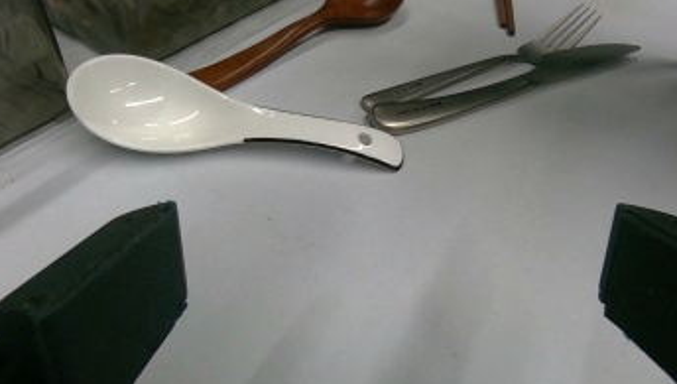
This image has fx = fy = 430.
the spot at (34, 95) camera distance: 16.9 centimeters
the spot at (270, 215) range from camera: 16.7 centimeters
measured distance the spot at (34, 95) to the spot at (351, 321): 14.9 centimeters
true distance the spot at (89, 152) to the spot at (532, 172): 19.7 centimeters
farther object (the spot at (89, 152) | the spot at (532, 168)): The spot at (532, 168)
